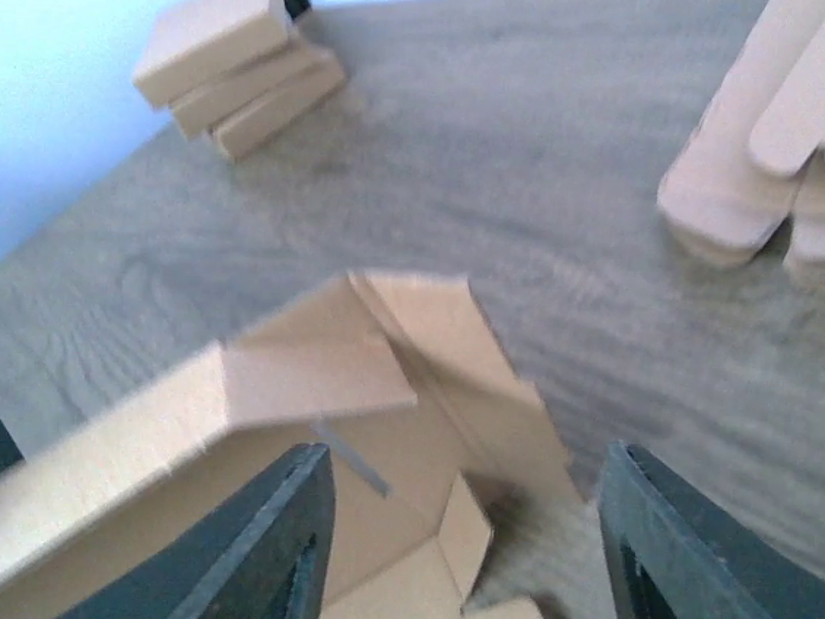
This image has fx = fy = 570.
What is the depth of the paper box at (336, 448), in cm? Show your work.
True span ≈ 13.0 cm
Opposite edges: (53, 448), (562, 448)
Apparent span = 562 − 53 = 509 px
Distance = focal length × true span / apparent span = 570 × 13.0 / 509 = 14.6 cm
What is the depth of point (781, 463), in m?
0.192
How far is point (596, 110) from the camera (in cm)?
37.1
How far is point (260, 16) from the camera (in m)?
0.464
